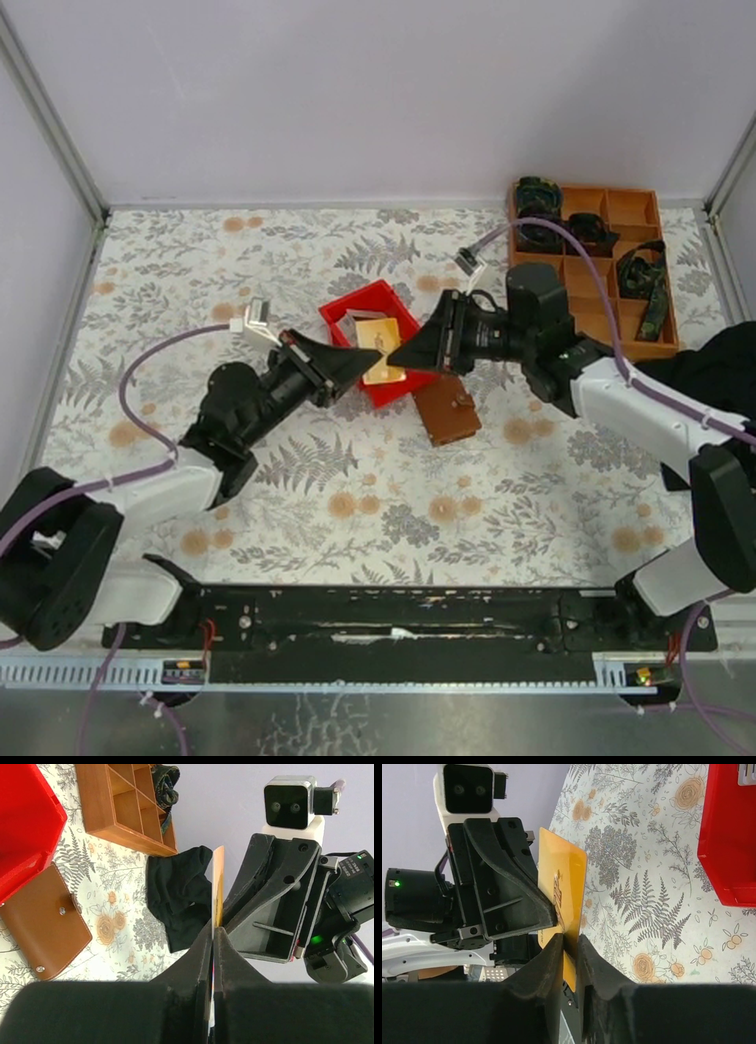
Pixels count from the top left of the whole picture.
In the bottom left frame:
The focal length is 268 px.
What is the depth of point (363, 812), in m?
0.700
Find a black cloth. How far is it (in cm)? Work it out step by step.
Pixel: (179, 898)
Endpoints: (179, 853), (179, 950)
Size in pixels = 950 - 853 = 97 px
Real size ~ 23.4 cm
Distance from the camera = focal length * real size / size in pixels = 268 * 23.4 / 97 = 64.7 cm
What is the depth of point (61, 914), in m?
0.288
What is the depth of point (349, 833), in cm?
71.1
